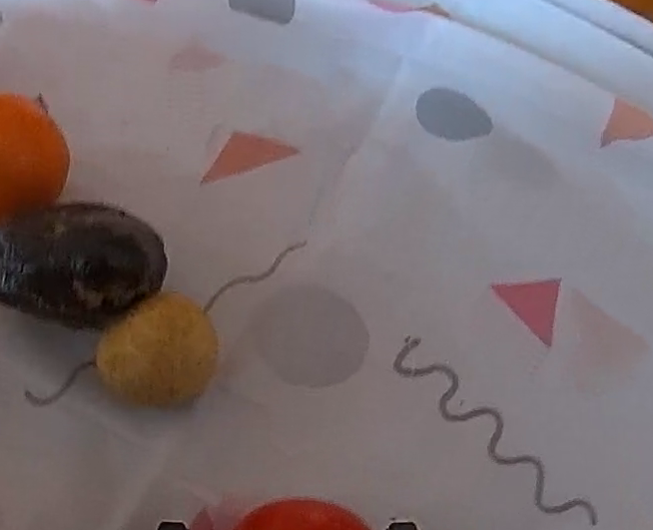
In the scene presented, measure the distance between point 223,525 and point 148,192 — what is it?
106mm

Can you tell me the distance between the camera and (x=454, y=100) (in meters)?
0.24

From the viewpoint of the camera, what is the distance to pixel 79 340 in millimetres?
146

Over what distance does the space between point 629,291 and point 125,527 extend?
0.570 feet

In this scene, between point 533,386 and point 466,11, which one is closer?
point 533,386

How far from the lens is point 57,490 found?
0.393 feet

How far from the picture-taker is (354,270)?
17.8 cm

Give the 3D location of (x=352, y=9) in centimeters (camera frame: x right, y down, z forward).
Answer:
(1.2, -10.9, 24.5)

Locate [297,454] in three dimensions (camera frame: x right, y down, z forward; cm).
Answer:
(-0.7, 4.4, 13.8)

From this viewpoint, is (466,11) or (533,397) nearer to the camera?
(533,397)

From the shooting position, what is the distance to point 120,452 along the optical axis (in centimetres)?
12.9

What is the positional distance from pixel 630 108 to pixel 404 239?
0.12m

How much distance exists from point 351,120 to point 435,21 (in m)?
0.06

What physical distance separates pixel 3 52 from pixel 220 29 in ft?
0.31

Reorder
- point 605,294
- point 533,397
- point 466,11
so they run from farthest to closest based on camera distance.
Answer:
1. point 466,11
2. point 605,294
3. point 533,397

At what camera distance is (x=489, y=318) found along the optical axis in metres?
0.18

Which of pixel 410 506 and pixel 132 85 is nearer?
pixel 410 506

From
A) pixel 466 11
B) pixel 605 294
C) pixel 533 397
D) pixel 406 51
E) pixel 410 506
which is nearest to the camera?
pixel 410 506

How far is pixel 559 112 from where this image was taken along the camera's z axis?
0.772ft

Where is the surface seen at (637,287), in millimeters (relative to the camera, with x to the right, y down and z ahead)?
(109, 4, 197)

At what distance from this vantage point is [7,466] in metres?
0.12

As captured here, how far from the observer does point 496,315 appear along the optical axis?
177mm

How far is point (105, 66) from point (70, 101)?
2.6 cm
